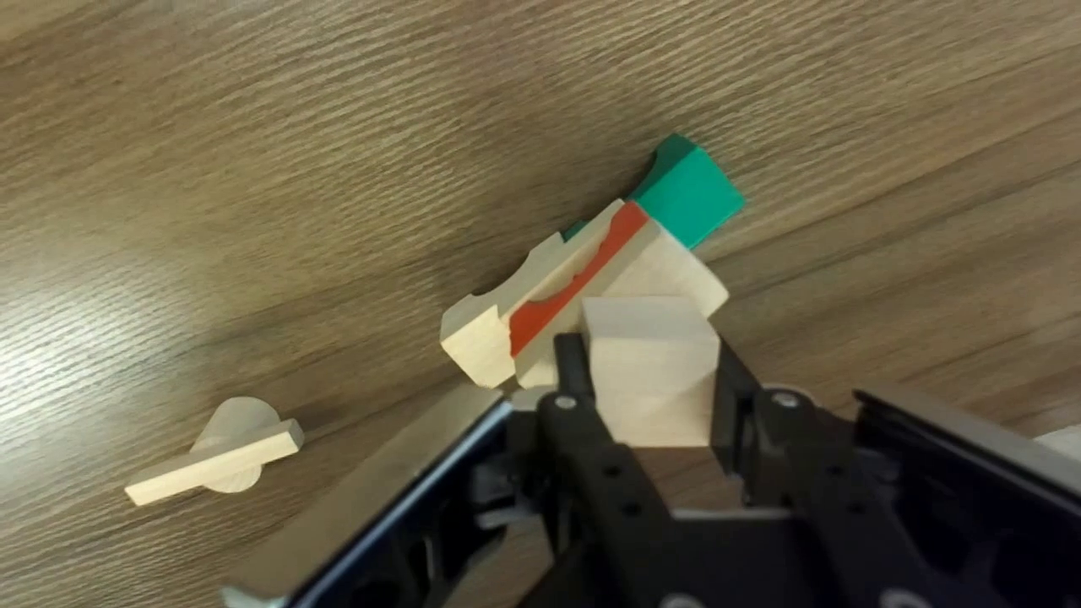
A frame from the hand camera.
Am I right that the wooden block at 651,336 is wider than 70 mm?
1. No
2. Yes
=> 1.
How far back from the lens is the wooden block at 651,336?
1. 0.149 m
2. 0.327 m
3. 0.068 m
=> 1.
